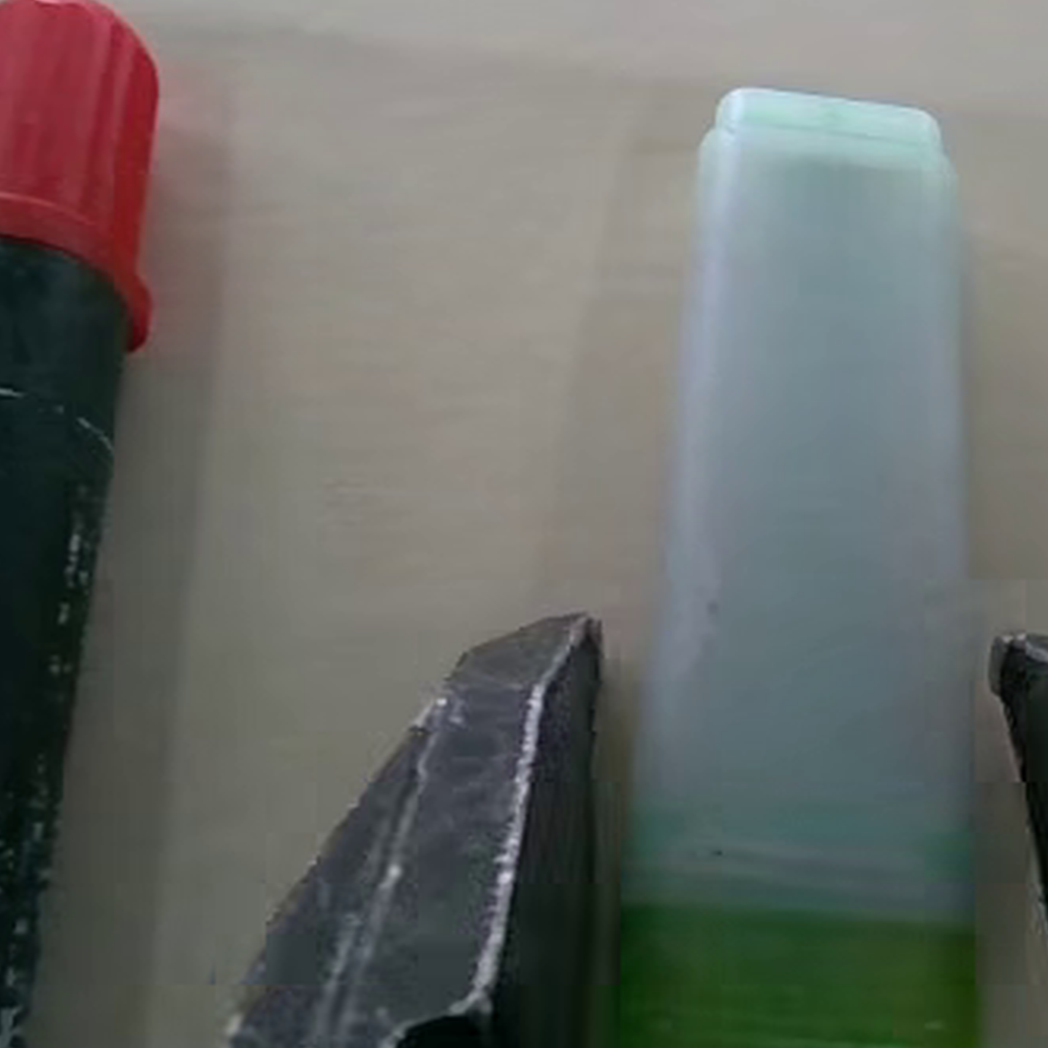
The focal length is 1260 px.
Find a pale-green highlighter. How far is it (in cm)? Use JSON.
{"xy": [802, 530], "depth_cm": 9.7}
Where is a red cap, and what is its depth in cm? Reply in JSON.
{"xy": [36, 102], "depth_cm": 10.6}
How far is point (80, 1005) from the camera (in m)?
0.086
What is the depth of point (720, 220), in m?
0.107
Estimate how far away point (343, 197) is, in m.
0.123
